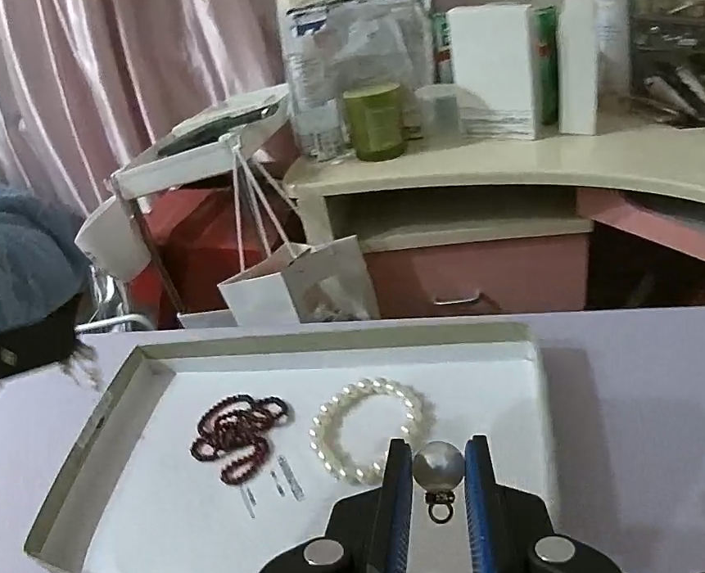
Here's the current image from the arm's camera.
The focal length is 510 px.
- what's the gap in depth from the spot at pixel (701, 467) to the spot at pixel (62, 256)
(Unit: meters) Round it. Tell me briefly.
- Something like 0.89 m.
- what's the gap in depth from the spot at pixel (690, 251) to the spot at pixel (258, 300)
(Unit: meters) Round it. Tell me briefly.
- Something like 0.15 m.
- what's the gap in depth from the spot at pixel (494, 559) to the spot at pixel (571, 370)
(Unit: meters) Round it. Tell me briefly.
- Something like 0.21 m.
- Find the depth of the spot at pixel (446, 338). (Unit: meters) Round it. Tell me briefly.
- That's 0.31 m.
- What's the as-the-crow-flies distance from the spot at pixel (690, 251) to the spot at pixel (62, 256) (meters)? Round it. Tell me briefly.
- 1.26 m
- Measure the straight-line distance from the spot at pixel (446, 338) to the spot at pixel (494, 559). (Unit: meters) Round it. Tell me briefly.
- I get 0.24 m.
